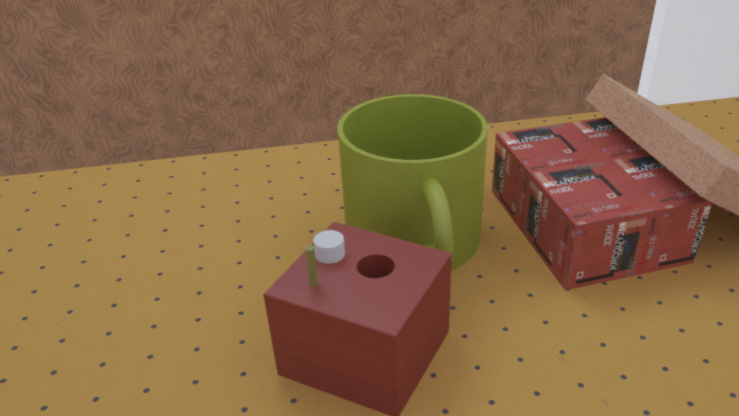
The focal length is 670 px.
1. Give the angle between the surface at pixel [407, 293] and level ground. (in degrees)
about 0°
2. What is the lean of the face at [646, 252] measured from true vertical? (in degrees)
about 0°
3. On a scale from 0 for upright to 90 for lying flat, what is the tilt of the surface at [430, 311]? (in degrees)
about 0°
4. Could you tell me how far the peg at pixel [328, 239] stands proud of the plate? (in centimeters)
about 1 centimetre
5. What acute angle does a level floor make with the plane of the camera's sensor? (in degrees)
about 57°
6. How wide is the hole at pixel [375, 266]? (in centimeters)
about 2 centimetres
